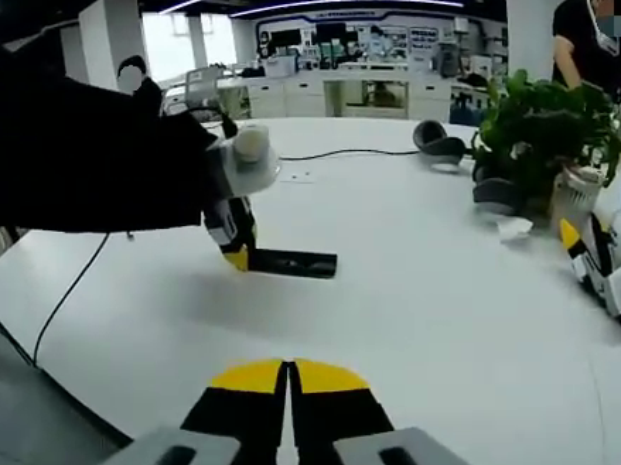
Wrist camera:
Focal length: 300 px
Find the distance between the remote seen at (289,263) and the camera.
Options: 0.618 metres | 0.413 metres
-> 0.413 metres
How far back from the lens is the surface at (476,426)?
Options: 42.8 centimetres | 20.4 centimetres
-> 20.4 centimetres
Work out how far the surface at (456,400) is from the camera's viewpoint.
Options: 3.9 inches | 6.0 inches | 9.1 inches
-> 9.1 inches
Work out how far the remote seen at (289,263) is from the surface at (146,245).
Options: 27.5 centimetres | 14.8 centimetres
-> 27.5 centimetres
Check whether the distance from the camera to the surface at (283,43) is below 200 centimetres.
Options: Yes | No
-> No
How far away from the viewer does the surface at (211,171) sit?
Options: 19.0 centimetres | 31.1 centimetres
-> 31.1 centimetres
